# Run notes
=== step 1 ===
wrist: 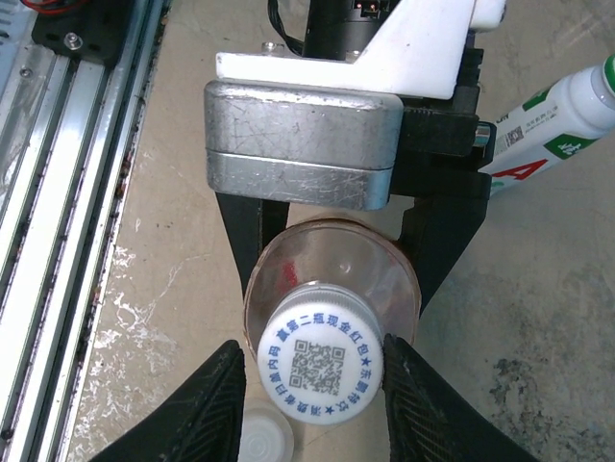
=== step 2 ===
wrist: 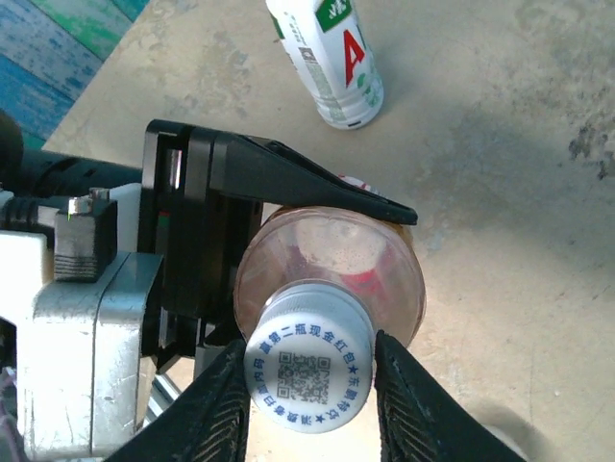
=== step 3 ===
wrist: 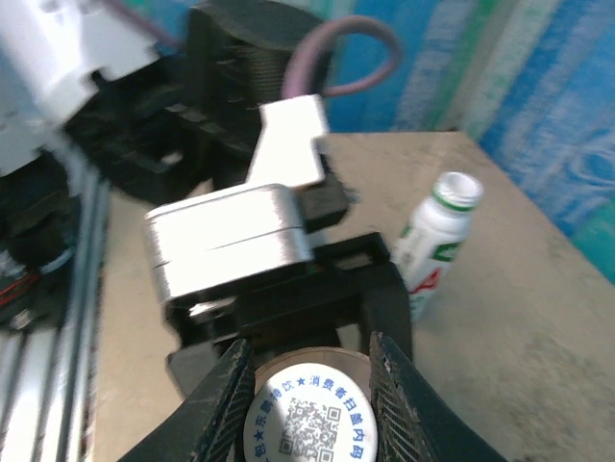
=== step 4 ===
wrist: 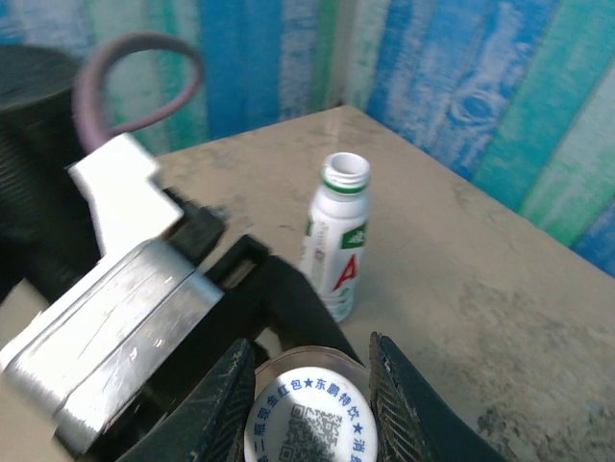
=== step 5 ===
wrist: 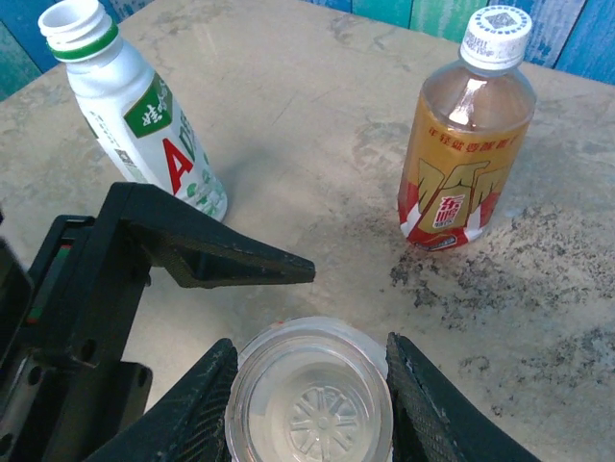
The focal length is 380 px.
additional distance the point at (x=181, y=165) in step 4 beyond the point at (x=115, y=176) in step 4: 0.523 metres
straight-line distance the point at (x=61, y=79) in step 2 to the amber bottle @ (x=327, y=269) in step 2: 0.650 metres
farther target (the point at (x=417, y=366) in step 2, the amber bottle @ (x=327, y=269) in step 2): the amber bottle @ (x=327, y=269) in step 2
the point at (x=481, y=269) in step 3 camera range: 0.546 metres
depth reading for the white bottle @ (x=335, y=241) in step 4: 0.334 metres
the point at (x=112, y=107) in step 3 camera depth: 0.197 metres
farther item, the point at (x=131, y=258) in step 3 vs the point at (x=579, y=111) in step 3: the point at (x=579, y=111) in step 3
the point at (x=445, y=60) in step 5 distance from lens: 0.455 metres
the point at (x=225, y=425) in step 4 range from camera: 0.067 metres
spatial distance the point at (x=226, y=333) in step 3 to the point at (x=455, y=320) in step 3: 0.398 metres
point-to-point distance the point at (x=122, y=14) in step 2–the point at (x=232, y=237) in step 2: 0.612 metres
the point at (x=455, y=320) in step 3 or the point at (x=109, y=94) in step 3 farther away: the point at (x=455, y=320) in step 3
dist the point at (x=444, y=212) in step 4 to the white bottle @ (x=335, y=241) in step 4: 0.320 metres
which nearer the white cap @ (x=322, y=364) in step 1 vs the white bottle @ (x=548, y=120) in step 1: the white cap
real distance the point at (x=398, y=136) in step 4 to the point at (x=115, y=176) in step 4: 0.707 metres
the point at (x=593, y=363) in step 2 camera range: 0.263 metres
